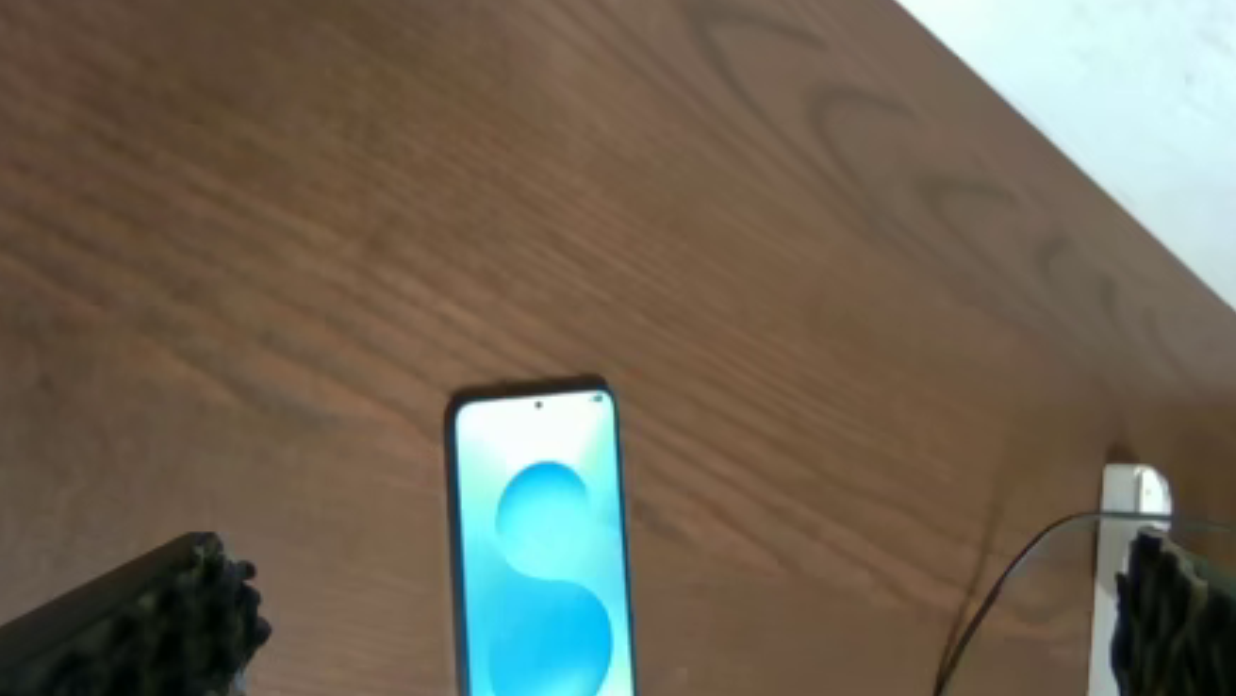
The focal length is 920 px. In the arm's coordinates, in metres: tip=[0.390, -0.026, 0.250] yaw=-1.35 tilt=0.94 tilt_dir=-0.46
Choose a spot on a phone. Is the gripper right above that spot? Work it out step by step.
Phone: pixel (538, 555)
Spot straight below the gripper: (152, 510)
Gap right in the image ≈ 0.135 m
Gap up in the image ≈ -0.019 m
Image right, in the arm's axes = (cos(yaw), sin(yaw)) = (cos(-1.35), sin(-1.35)) = (0.219, -0.976)
Image up, in the arm's axes = (-sin(yaw), cos(yaw)) = (0.976, 0.219)
Move = gap right × image right + gap up × image up = 0.135 × (0.219, -0.976) + (-0.019) × (0.976, 0.219) = (0.011, -0.136) m
Goal = tip + move = (0.390, -0.026) + (0.011, -0.136) = (0.401, -0.162) m
Distance to move = √(0.011² + (-0.136)²) = 0.136 m
Lined up (within 0.02 m)? 0.136 ≥ 0.02, so no
